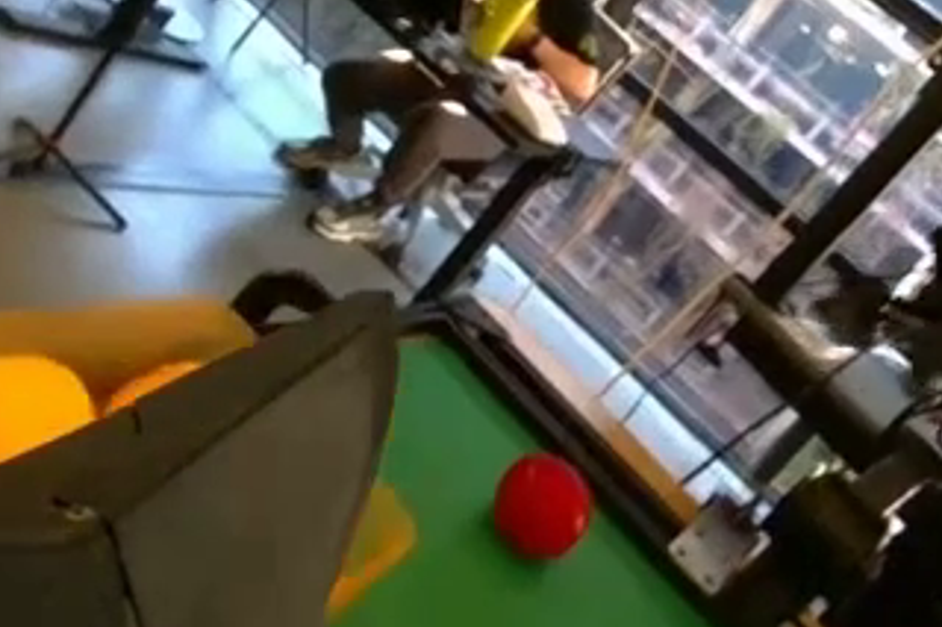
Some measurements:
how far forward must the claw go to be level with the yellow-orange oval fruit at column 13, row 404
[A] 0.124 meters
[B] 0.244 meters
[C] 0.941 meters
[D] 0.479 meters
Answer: [B] 0.244 meters
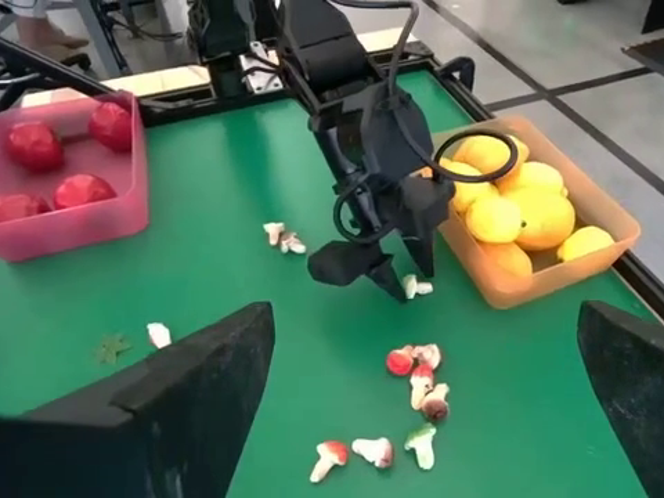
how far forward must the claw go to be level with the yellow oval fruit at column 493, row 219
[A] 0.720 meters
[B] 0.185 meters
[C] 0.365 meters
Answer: [C] 0.365 meters
